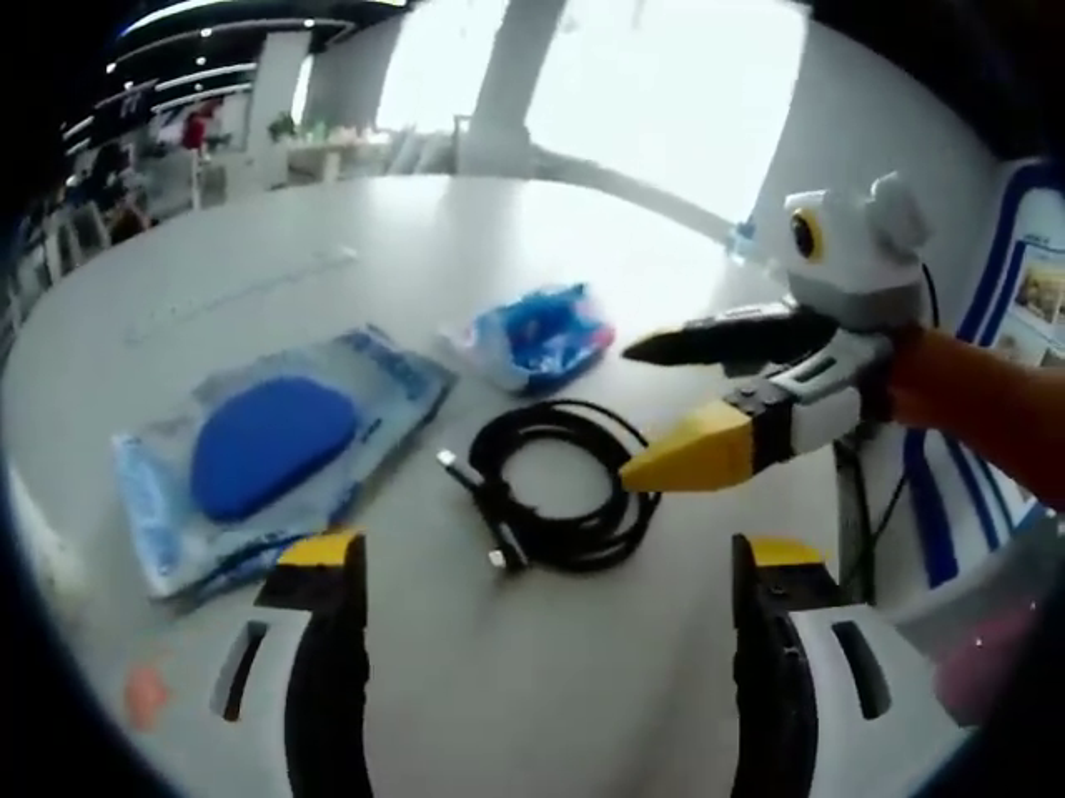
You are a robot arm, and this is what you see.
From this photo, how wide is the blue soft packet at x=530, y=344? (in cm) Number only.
6.9
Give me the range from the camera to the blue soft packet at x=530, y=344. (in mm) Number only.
272
